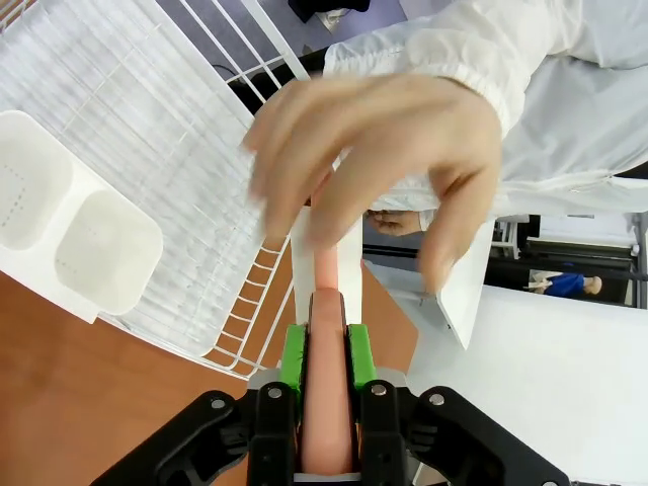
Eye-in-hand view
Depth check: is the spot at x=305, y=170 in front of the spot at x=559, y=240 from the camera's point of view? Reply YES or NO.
YES
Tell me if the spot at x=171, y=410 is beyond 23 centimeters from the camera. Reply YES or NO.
YES
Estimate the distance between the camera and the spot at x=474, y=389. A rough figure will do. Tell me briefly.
Approximately 142 centimeters.
